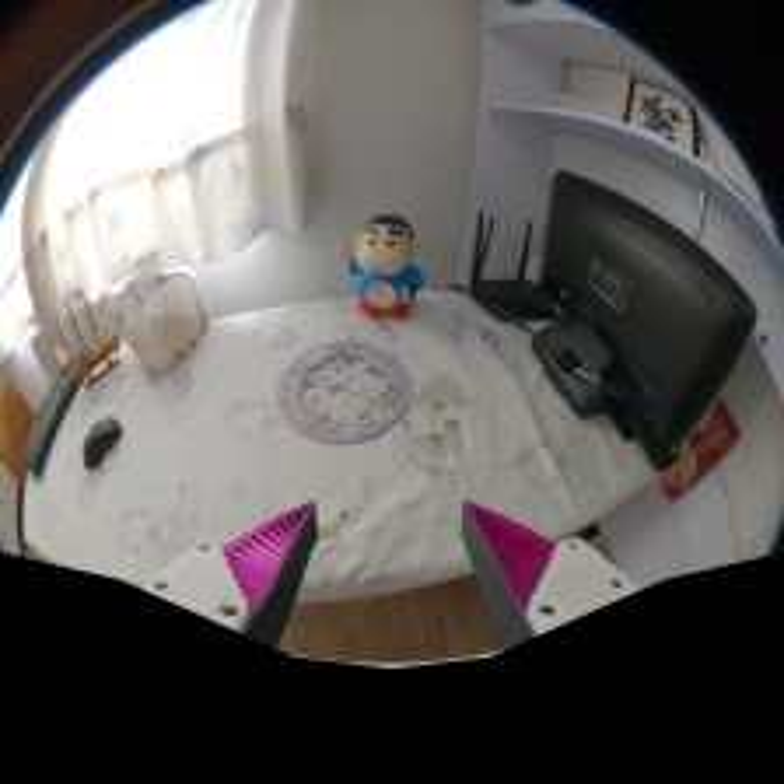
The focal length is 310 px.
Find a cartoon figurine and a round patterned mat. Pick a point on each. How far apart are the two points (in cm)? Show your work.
Cartoon figurine: pixel (379, 264), depth: about 52.5 cm
Round patterned mat: pixel (348, 386), depth: about 51.2 cm
Gap in the image plane: about 22.9 cm
Depth gap = 52.5 - 51.2 = 1.3 cm
Straight-line distance = sqrt(gap in the image plane^2 + depth gap^2) = sqrt(22.9^2 + 1.3^2) = 22.9 cm
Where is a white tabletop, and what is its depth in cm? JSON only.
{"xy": [211, 439], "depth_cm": 42.0}
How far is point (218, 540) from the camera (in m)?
0.317
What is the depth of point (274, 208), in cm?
64.9
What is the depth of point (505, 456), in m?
0.436
